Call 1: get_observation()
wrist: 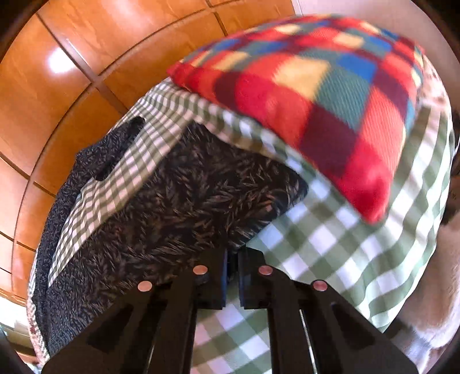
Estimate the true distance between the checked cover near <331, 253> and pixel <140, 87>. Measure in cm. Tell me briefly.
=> About 51.6 centimeters, straight-line.
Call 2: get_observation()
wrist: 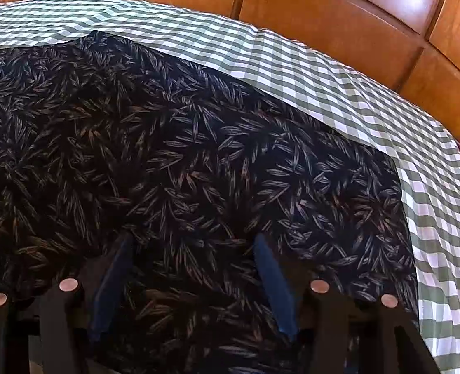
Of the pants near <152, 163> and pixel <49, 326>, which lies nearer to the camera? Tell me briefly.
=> The closer one is pixel <49, 326>.
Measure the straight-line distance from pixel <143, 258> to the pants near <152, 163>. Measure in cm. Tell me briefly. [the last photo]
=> 5.4 centimeters
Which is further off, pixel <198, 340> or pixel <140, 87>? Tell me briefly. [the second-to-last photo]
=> Pixel <140, 87> is more distant.
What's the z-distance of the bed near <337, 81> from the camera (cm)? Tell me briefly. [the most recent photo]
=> Around 30.4 centimeters.
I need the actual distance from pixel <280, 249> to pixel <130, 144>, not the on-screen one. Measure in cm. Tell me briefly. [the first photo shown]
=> Straight line: 29.5 centimeters.
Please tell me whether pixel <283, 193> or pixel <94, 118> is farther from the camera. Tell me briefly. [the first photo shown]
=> Pixel <94, 118> lies farther out.
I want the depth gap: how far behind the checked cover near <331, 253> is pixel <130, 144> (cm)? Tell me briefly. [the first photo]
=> Roughly 17.6 centimeters farther from the camera.
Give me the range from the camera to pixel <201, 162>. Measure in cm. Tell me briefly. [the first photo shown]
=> Somewhere near 17.6 centimeters.
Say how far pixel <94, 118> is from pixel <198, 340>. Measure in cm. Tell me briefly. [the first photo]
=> Around 52.7 centimeters, point to point.
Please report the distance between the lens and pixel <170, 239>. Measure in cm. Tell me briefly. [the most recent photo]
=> Depth: 11.0 centimeters.
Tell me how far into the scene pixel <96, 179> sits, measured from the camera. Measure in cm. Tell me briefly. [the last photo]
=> That's 11.8 centimeters.
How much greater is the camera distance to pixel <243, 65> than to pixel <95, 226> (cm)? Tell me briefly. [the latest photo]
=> My estimate is 15.3 centimeters.
